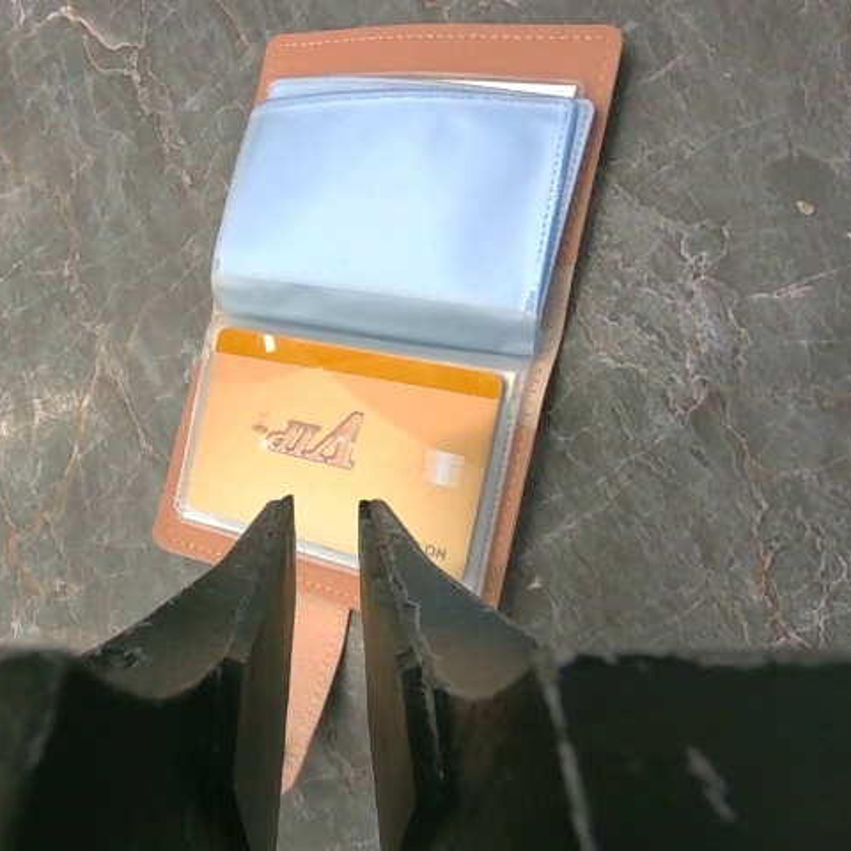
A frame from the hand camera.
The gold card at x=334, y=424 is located 61 millimeters from the end effector's fingertips.
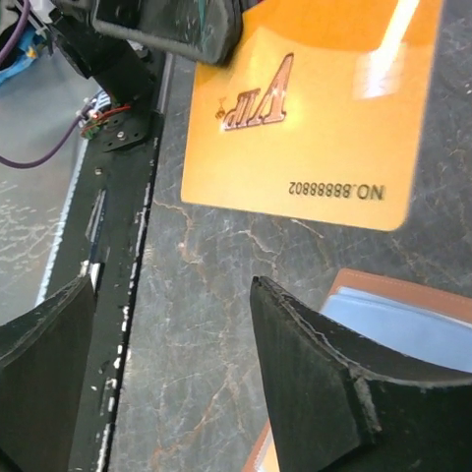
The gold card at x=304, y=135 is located 75 millimeters from the end effector's fingertips.
